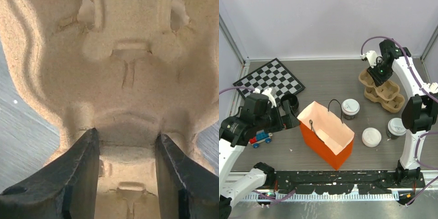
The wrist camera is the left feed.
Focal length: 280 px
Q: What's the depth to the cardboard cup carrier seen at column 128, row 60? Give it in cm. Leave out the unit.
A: 16.0
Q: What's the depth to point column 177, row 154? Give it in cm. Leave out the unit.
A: 10.6
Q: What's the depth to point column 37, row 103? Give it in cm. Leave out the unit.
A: 13.6
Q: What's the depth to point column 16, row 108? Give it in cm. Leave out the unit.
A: 29.7
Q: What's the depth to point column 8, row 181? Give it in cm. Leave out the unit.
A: 34.5
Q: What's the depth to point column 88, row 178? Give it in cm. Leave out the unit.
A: 10.9
